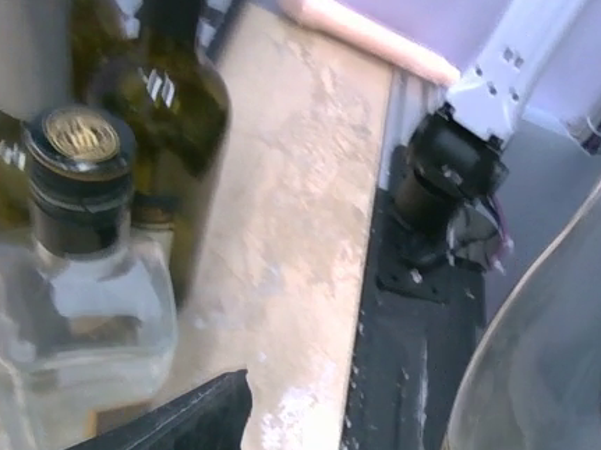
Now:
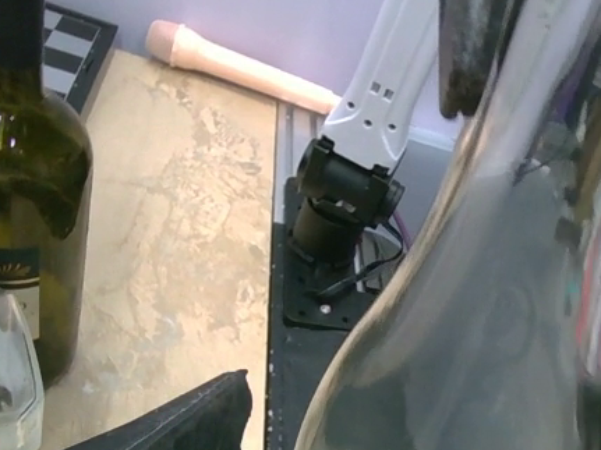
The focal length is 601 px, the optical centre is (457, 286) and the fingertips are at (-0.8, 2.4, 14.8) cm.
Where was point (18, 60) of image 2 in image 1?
[182, 30]
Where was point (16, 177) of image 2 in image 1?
[166, 134]
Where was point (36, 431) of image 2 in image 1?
[166, 364]
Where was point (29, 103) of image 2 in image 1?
[187, 69]
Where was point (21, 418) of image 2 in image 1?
[153, 353]
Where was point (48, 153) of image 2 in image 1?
[196, 114]
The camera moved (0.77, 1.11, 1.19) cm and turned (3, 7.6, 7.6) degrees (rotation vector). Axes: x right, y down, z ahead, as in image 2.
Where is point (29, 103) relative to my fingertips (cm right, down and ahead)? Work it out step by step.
In image 1: (187, 69)
Lens distortion: small
With the camera's turn undone = (187, 69) rotated by (-3, -7.6, -7.6) degrees = (63, 134)
Shift in x = 63 - 29 = 34 px
Pixels from centre = 63 - 457 = -394 px
Depth = (focal length × move right - pixels from centre × move ahead) / shift = (601 × 0.77 - (-394) × 1.19) / 34 = (462.77 - (-468.86)) / 34 = 931.63 / 34 = 27.4 cm
Right of the camera ≈ -19.8 cm
Down from the camera ≈ -8.5 cm
From the fingertips = (right, down, depth) - fingertips = (-19.8, -8.5, 27.4) - (-0.8, 2.4, 14.8) = (-19.0, -10.9, 12.6) cm
Between the fingers? no
